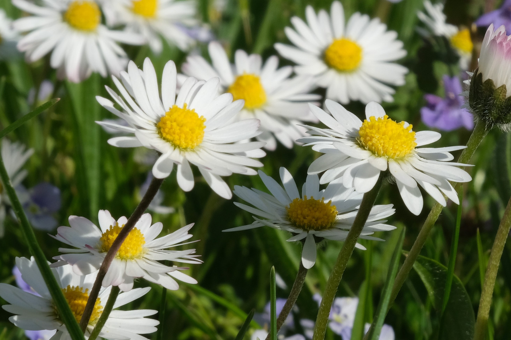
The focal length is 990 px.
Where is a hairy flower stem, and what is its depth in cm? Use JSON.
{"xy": [436, 213], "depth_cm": 13.2}
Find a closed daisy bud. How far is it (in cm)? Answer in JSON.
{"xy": [506, 76], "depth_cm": 13.2}
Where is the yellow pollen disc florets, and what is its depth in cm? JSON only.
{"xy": [387, 137], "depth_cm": 13.1}
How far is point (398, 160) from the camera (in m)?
0.13
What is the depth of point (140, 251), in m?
0.13
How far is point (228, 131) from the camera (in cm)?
13.6
